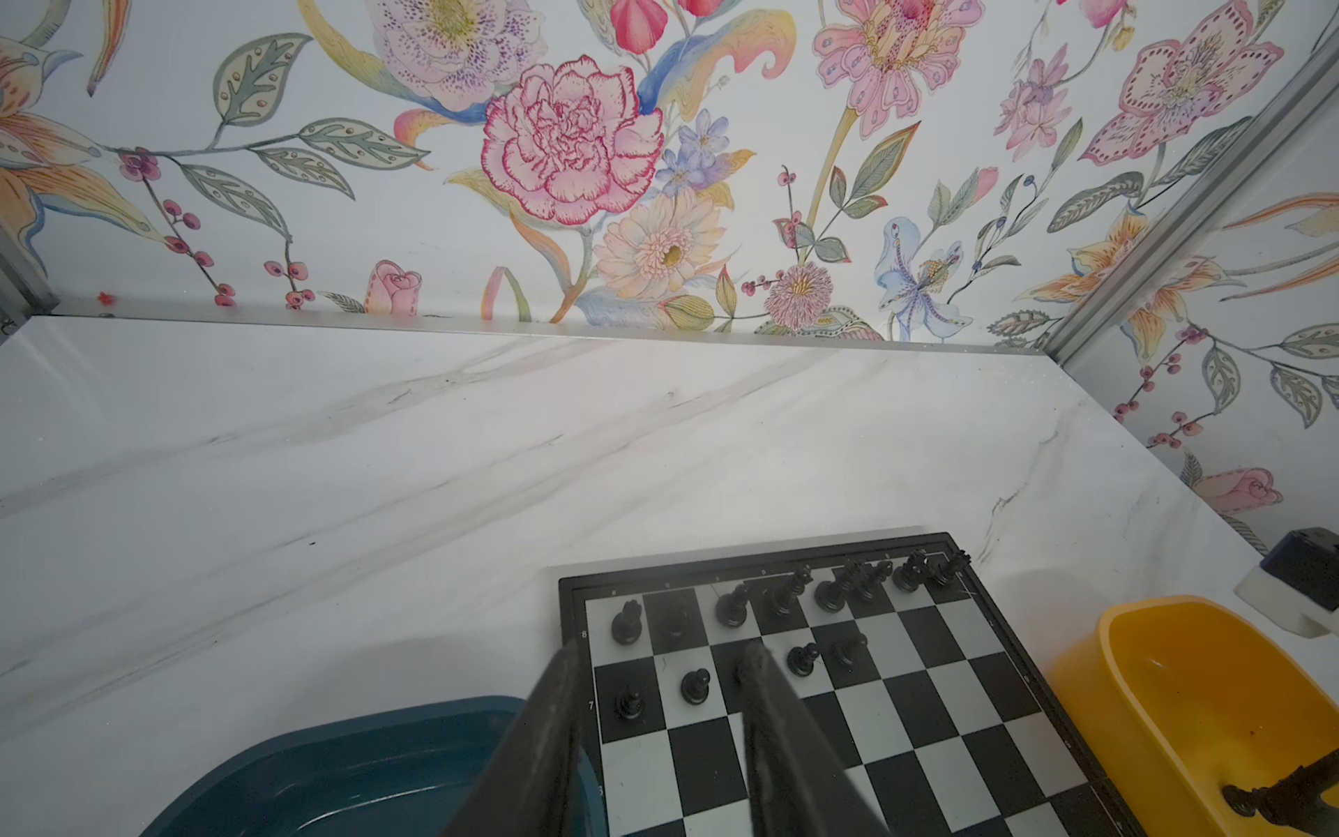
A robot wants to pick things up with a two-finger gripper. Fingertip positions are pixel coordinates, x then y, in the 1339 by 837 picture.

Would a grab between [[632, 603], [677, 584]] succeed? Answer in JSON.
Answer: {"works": false, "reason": "finger_hits_object"}

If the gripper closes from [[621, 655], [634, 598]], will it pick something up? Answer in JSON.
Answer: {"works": true}

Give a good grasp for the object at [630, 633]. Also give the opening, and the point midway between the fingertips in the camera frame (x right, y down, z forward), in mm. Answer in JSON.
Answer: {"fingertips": [[605, 648], [649, 603]], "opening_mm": 37, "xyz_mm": [-21, 121, 280]}

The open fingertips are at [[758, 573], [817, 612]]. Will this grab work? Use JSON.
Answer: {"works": true}

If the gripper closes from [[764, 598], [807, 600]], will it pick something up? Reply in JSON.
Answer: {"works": true}

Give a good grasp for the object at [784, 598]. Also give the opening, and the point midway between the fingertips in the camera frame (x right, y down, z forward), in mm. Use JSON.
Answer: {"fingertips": [[753, 611], [817, 585]], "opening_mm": 53, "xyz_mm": [81, 117, 309]}

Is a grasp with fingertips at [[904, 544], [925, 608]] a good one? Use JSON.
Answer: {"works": true}

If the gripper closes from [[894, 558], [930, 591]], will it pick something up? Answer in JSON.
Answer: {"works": true}

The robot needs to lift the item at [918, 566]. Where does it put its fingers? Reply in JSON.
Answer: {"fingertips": [[909, 551], [923, 601]]}

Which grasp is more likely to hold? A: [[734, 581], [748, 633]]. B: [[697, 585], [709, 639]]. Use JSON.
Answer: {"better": "A", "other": "misses"}

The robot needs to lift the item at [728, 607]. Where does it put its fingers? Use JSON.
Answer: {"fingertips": [[706, 644], [750, 577]]}

